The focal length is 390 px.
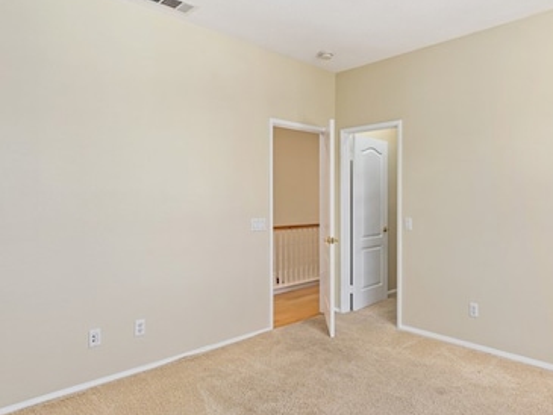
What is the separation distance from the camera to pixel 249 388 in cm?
292

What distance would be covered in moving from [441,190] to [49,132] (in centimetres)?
321

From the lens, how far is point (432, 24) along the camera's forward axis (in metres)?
3.22

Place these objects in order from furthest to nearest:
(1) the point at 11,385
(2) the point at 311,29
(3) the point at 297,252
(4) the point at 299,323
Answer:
(3) the point at 297,252 → (4) the point at 299,323 → (2) the point at 311,29 → (1) the point at 11,385

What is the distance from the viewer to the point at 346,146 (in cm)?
463

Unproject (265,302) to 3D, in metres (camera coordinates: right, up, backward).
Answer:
(-0.07, -0.97, -4.11)

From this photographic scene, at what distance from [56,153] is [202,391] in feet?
6.37

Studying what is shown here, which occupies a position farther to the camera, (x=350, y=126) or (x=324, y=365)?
(x=350, y=126)

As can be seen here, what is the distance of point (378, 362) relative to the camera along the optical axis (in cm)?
322

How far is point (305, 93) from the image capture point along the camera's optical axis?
14.5ft

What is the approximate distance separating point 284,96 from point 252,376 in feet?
9.00

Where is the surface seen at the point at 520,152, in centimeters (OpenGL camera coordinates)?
(208, 47, -302)

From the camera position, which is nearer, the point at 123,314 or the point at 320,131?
the point at 123,314

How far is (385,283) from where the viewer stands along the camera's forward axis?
524 cm

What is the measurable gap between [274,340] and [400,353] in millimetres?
1218

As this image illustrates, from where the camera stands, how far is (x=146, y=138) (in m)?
3.35

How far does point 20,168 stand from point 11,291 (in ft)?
2.60

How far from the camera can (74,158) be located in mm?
3044

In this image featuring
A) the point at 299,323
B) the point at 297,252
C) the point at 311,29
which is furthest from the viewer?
the point at 297,252

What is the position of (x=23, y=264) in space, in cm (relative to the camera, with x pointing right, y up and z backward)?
(-160, -37, -287)

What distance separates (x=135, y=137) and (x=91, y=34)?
2.52 ft

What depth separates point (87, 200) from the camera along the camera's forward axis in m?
3.09
